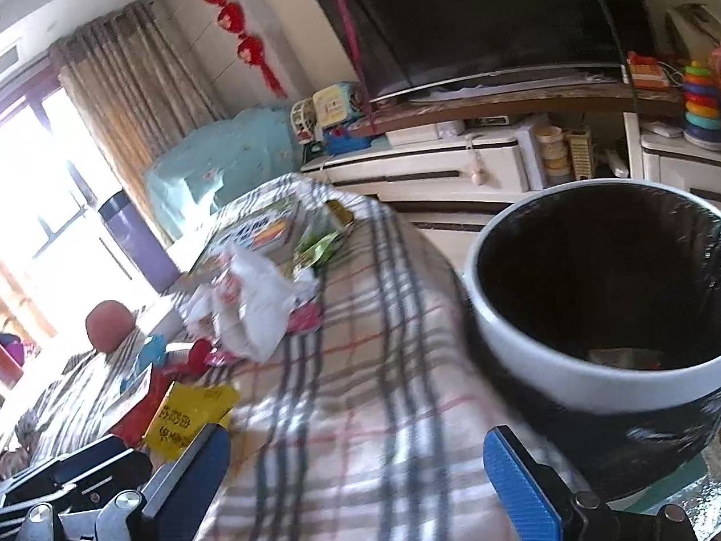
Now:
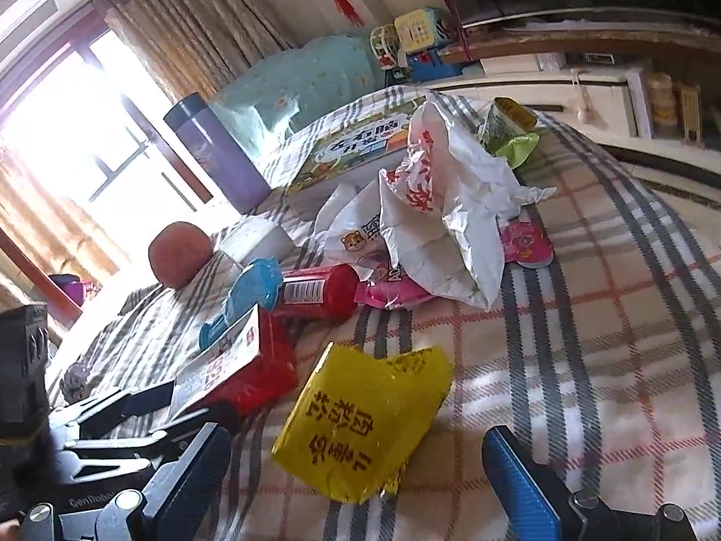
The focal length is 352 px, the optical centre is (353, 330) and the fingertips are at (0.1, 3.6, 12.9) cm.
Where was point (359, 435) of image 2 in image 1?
[183, 427]
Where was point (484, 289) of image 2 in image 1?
[260, 351]
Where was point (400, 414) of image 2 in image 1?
[205, 418]
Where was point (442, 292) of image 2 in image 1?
[240, 353]
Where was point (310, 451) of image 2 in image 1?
[159, 437]
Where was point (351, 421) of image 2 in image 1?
[180, 420]
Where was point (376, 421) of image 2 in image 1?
[191, 420]
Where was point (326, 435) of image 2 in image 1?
[168, 427]
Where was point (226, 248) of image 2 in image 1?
[140, 324]
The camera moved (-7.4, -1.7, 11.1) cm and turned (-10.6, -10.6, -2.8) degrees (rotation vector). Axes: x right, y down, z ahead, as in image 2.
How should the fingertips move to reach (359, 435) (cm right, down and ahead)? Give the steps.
Same point in image 1: (183, 427)
Lens distortion: too large to triangulate
Depth by eye ≈ 11.5 cm
Right of the camera = (x - centre x) × depth / focal length = (359 - 353) × 11.5 / 352 = 0.2 cm
Down from the camera = (y - centre y) × depth / focal length = (435 - 330) × 11.5 / 352 = 3.4 cm
From the fingertips = (right, down, depth) - fingertips = (0.2, 3.4, 11.5) - (0.1, 3.6, 12.9) = (0.1, -0.2, -1.4) cm
Is that point where the fingertips would close? yes
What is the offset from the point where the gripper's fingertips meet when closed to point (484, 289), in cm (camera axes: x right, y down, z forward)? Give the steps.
Same point in image 1: (260, 351)
Lens distortion: too large to triangulate
Depth by eye ≈ 13.7 cm
Right of the camera ≈ 5.4 cm
Down from the camera ≈ -1.7 cm
From the fingertips = (right, down, depth) - fingertips = (5.4, -1.7, 13.7) - (0.1, 3.6, 12.9) = (5.3, -5.3, 0.8) cm
Is that point where the fingertips would close? no
